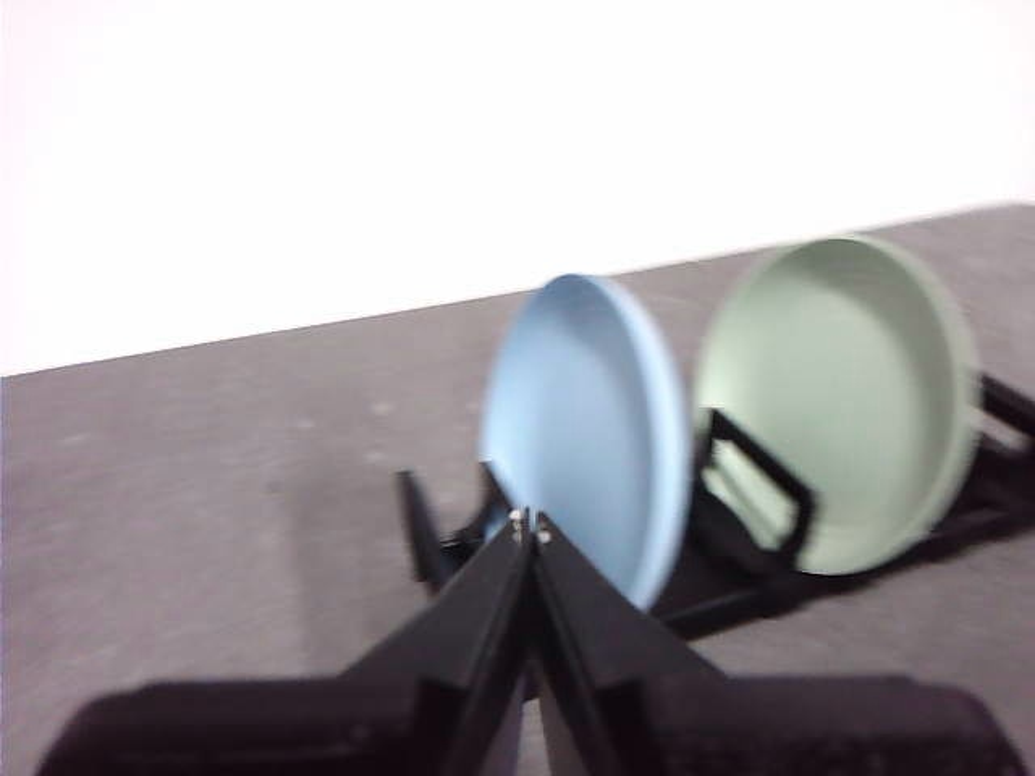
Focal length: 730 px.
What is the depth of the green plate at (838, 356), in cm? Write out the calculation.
Real size ≈ 18.0 cm
Edge pixels: (766, 262), (933, 522)
Apparent size = √((933 − 766)² + (522 − 262)²) = 309 px
Distance = focal length × real size / apparent size = 730 × 18.0 / 309 = 42.5 cm
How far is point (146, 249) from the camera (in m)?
0.688
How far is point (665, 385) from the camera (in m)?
0.316
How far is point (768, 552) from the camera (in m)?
0.434
